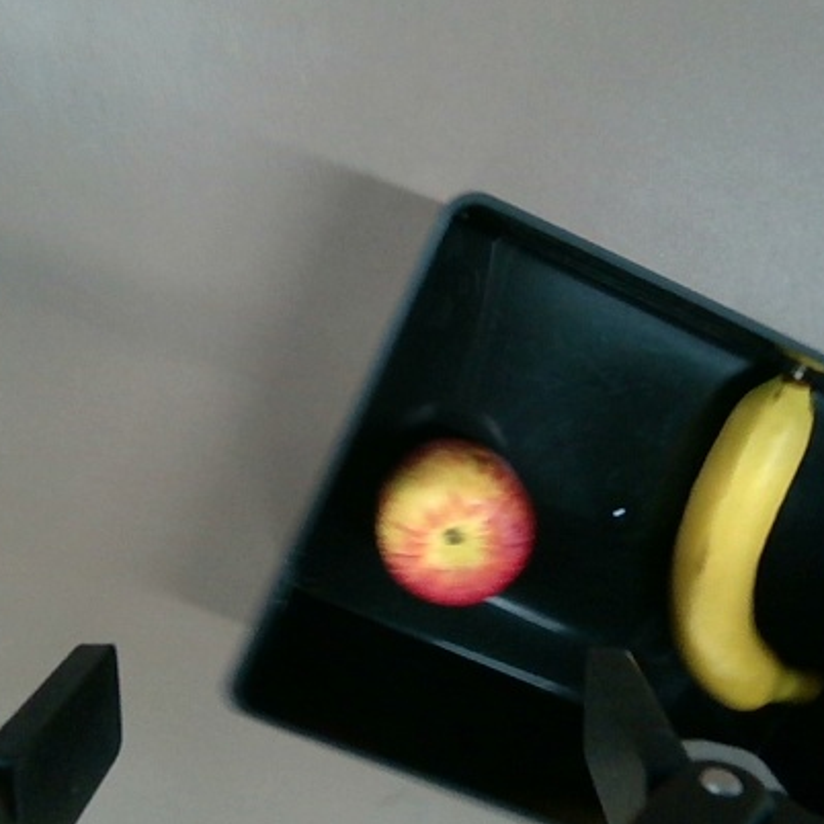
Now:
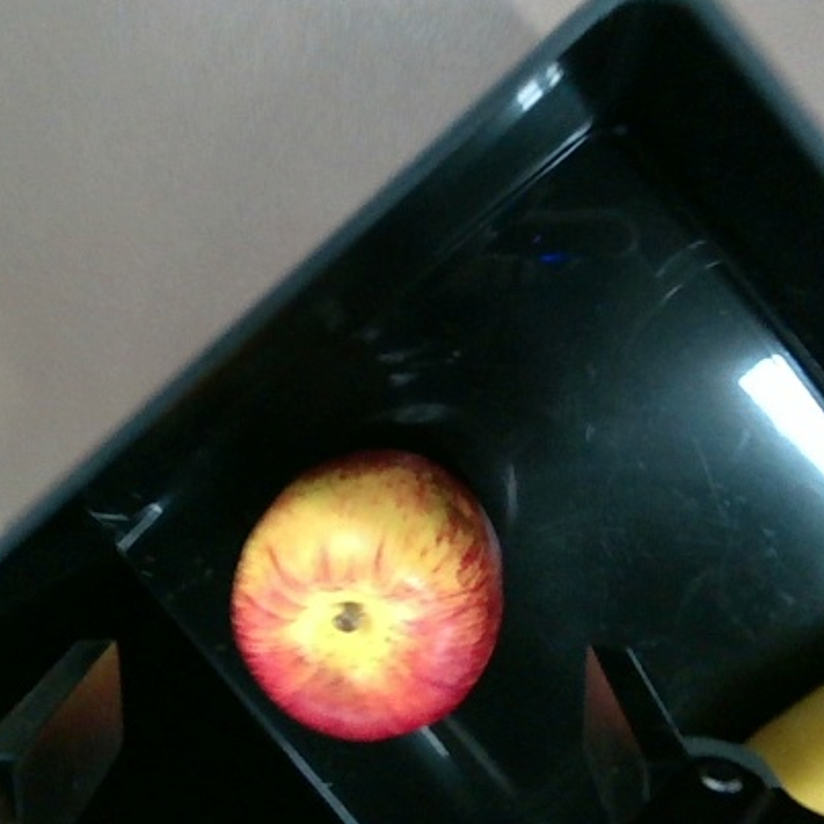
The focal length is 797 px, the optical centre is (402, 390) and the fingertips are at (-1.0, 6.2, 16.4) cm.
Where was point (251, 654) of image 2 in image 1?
[408, 583]
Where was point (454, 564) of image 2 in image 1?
[493, 483]
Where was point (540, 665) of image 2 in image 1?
[563, 516]
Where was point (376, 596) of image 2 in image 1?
[462, 518]
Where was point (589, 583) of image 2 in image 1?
[565, 458]
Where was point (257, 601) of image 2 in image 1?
[401, 553]
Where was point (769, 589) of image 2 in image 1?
[658, 414]
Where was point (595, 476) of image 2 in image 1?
[538, 401]
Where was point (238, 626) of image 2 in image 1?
[394, 572]
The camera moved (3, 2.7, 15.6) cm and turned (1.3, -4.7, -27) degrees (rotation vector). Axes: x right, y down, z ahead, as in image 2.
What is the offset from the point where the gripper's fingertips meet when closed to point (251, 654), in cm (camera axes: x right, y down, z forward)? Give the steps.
In image 1: (408, 583)
Lens distortion: small
With the camera's turn undone = (408, 583) rotated by (-1.3, 4.7, 27) degrees = (378, 598)
Shift in x = 378 − 251 = 127 px
Pixels from centre = 378 − 402 = -24 px
Depth = (focal length × move right − pixels from centre × move ahead) / shift = (797 × 3 − (-24) × 15.6) / 127 = (2391 − (-374.4)) / 127 = 2765.4 / 127 = 21.8 cm
Right of the camera = (x − centre x) × depth / focal length = (251 − 402) × 21.8 / 797 = -4.1 cm
Down from the camera = (y − centre y) × depth / focal length = (654 − 390) × 21.8 / 797 = 7.2 cm
From the fingertips = (right, down, depth) − fingertips = (-4.1, 7.2, 21.8) − (-1.0, 6.2, 16.4) = (-3.1, 1.0, 5.4) cm
If I closed now, would that point be between the fingertips? no
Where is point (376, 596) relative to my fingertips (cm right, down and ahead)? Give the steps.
In image 1: (462, 518)
Lens distortion: small
With the camera's turn undone = (462, 518) rotated by (-1.3, 4.7, 27) degrees = (456, 566)
Shift in x = 456 − 376 = 80 px
Pixels from centre = 456 − 402 = 54 px
Depth = (focal length × move right − pixels from centre × move ahead) / shift = (797 × 3 − 54 × 15.6) / 80 = (2391 − 842.4) / 80 = 1548.6 / 80 = 19.4 cm
Right of the camera = (x − centre x) × depth / focal length = (376 − 402) × 19.4 / 797 = -0.6 cm
Down from the camera = (y − centre y) × depth / focal length = (596 − 390) × 19.4 / 797 = 5.0 cm
From the fingertips = (right, down, depth) − fingertips = (-0.6, 5.0, 19.4) − (-1.0, 6.2, 16.4) = (0.4, -1.2, 3.0) cm
If I closed now, would that point be between the fingertips? no
